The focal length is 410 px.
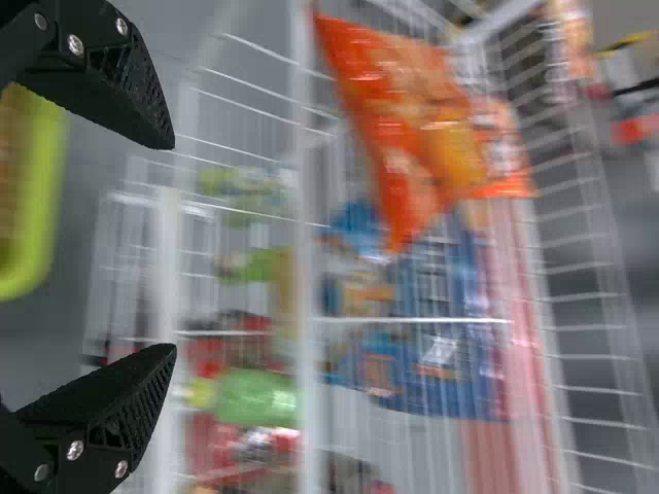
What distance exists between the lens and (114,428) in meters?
0.117

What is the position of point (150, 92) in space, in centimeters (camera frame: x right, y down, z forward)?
(-6.4, -5.3, 14.0)

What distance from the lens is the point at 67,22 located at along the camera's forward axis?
0.103 metres

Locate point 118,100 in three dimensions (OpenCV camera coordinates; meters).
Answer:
(-0.068, -0.046, 0.127)

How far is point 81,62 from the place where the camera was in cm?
10.9

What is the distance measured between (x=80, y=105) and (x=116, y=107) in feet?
0.035

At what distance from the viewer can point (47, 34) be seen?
0.314ft

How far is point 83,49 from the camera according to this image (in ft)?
0.356

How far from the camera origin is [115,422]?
0.118 metres

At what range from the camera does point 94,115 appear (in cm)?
13.5

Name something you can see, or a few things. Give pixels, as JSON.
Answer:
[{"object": "orange bag", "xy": [412, 134]}]

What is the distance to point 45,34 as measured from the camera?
0.095 metres
